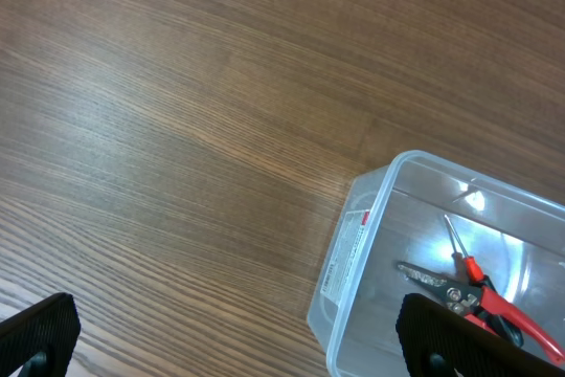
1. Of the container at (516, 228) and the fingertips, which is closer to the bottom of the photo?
the fingertips
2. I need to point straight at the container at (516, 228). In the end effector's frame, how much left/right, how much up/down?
29 centimetres to the right, then 12 centimetres down
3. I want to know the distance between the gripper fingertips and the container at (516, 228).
approx. 39 centimetres
